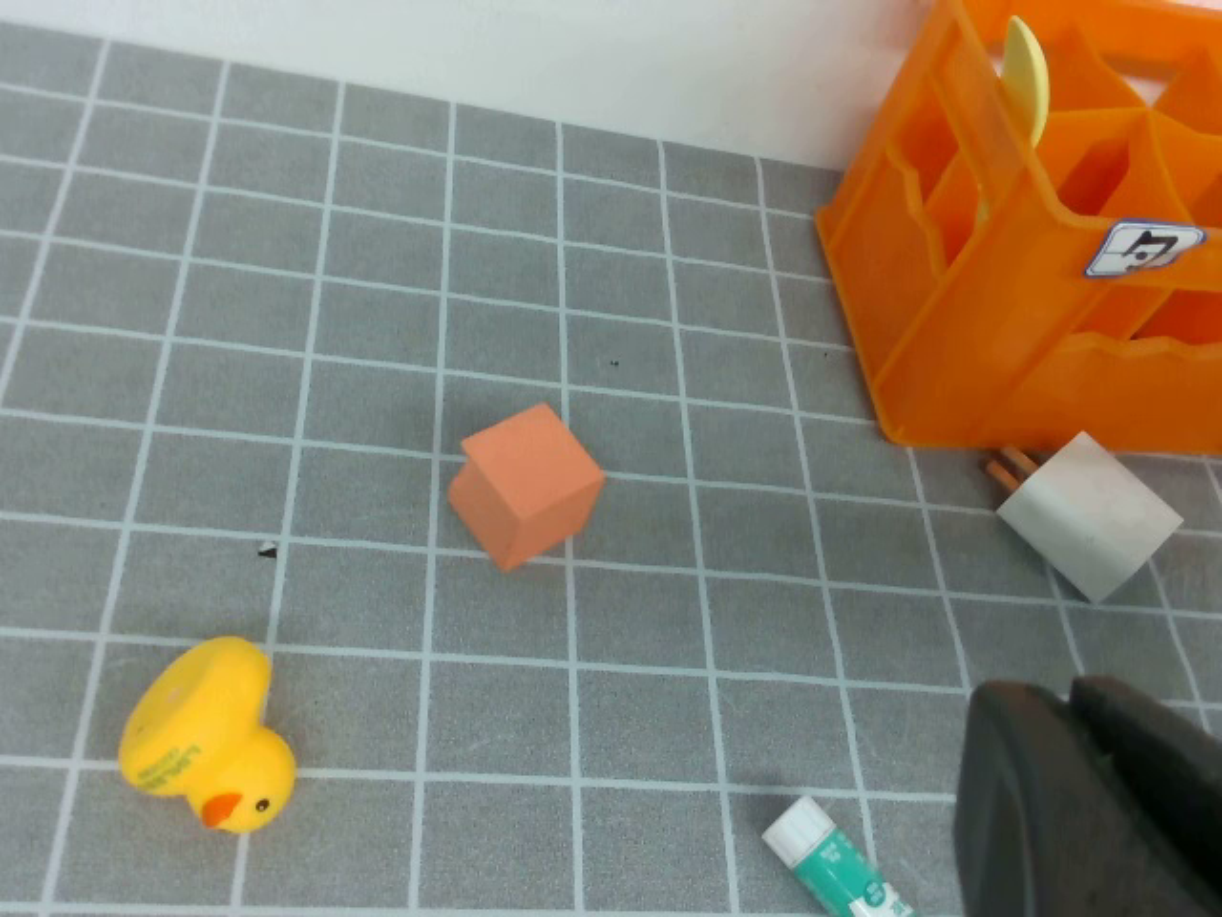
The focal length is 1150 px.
Which direction, right or left, in the image should the orange cube near x=524, y=491 be carried to place it onto the yellow duck? -> left
Does dragging the yellow duck rightward take it away from the middle of the image? -> no
